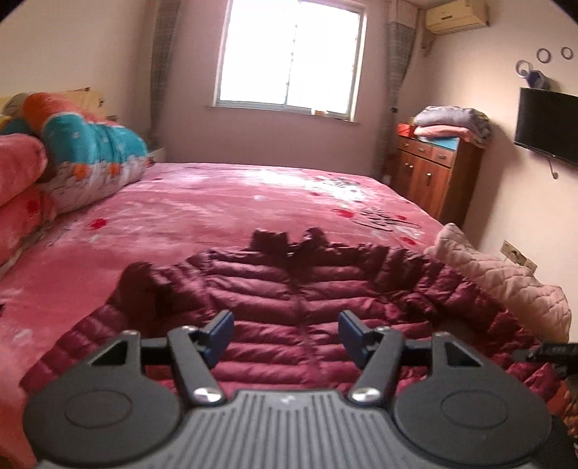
[INFO] the point at (x=333, y=193)/the pink-covered bed at (x=217, y=217) farther from lens: point at (x=333, y=193)
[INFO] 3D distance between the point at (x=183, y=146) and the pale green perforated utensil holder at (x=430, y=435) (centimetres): no pale green perforated utensil holder in this image
[INFO] distance from camera to the point at (x=387, y=264) (centimetres): 53
